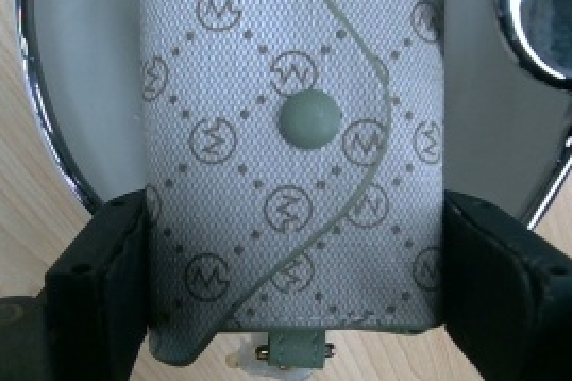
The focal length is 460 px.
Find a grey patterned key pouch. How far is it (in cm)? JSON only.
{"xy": [290, 58], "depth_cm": 7.9}
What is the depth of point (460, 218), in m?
0.08
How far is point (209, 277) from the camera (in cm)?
8.1
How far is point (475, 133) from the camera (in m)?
0.12
